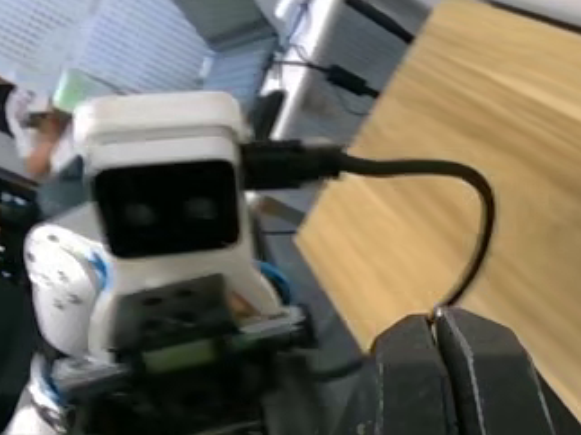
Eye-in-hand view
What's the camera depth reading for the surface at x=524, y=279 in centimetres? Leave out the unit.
43.0
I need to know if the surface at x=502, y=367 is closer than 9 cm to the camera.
yes
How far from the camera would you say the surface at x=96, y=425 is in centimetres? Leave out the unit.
20.5
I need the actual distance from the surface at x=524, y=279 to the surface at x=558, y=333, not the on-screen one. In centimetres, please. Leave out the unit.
4.8
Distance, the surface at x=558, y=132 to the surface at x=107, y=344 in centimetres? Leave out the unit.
34.8
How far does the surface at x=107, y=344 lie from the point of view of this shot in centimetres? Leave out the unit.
21.5
